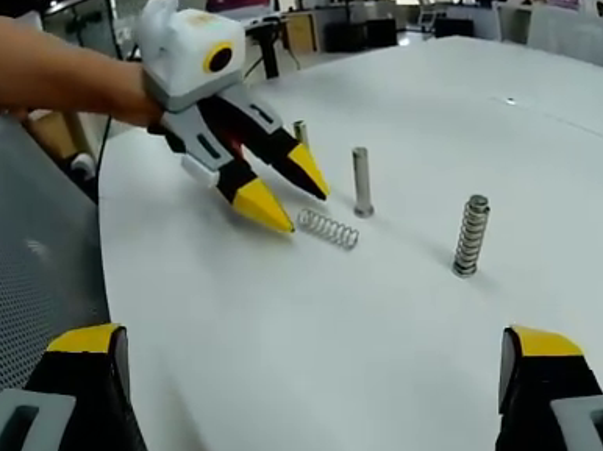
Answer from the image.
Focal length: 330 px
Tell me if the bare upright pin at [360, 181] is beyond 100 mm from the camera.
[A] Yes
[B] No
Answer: [A]
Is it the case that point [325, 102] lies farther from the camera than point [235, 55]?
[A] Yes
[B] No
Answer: [A]
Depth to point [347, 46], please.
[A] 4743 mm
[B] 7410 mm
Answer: [A]
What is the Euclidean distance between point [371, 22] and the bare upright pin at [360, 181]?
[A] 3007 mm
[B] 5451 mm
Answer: [B]
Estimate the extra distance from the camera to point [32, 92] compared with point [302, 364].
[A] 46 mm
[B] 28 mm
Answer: [A]
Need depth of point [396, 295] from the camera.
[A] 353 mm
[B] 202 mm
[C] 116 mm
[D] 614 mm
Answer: [B]
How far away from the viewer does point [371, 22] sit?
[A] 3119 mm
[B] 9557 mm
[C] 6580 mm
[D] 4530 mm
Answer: [D]
